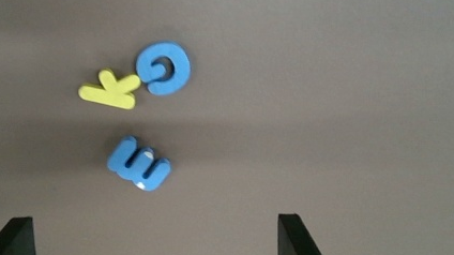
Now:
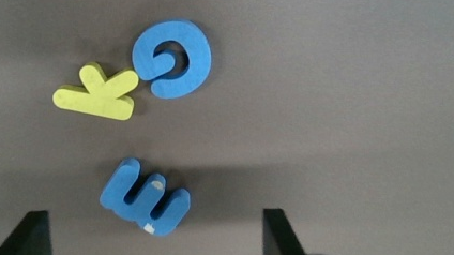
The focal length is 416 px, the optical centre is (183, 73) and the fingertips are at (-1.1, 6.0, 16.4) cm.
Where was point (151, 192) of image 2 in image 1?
[143, 160]
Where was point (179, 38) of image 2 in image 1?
[169, 54]
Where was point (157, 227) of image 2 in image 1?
[147, 184]
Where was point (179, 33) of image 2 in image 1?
[169, 51]
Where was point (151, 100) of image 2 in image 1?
[147, 95]
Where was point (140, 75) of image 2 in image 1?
[141, 78]
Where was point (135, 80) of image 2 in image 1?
[137, 82]
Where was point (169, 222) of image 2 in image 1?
[155, 180]
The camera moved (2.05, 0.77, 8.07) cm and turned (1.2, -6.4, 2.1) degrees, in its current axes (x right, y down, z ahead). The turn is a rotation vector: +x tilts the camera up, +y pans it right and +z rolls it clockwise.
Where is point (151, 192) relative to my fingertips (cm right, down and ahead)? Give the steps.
Match in image 1: (143, 160)
Lens distortion: small
Without the rotation = (143, 160) rotated by (-1.2, 6.4, -2.1) degrees = (193, 169)
Disparity in x = 193 − 151 = 42 px
Pixels from centre = 193 − 183 = 10 px
Depth = (focal length × move right − pixels from centre × move ahead) / disparity = (416 × 2.05 − 10 × 8.07) / 42 = (852.8 − 80.7) / 42 = 772.1 / 42 = 18.4 cm
Right of the camera = (x − centre x) × depth / focal length = (151 − 183) × 18.4 / 416 = -1.4 cm
Down from the camera = (y − centre y) × depth / focal length = (192 − 73) × 18.4 / 416 = 5.3 cm
Offset = (right, down, depth) − fingertips = (-1.4, 5.3, 18.4) − (-1.1, 6.0, 16.4) = (-0.3, -0.7, 2.0) cm
Would the fingertips close on that exact spot? no
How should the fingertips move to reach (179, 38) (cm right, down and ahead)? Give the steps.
Match in image 1: (169, 54)
Lens distortion: small
Without the rotation = (169, 54) rotated by (-1.2, 6.4, -2.1) degrees = (215, 62)
Disparity in x = 215 − 179 = 36 px
Pixels from centre = 215 − 183 = 32 px
Depth = (focal length × move right − pixels from centre × move ahead) / disparity = (416 × 2.05 − 32 × 8.07) / 36 = (852.8 − 258.24) / 36 = 594.56 / 36 = 16.5 cm
Right of the camera = (x − centre x) × depth / focal length = (179 − 183) × 16.5 / 416 = -0.2 cm
Down from the camera = (y − centre y) × depth / focal length = (38 − 73) × 16.5 / 416 = -1.4 cm
Offset = (right, down, depth) − fingertips = (-0.2, -1.4, 16.5) − (-1.1, 6.0, 16.4) = (0.9, -7.4, 0.1) cm
Would the fingertips close on that exact spot? no
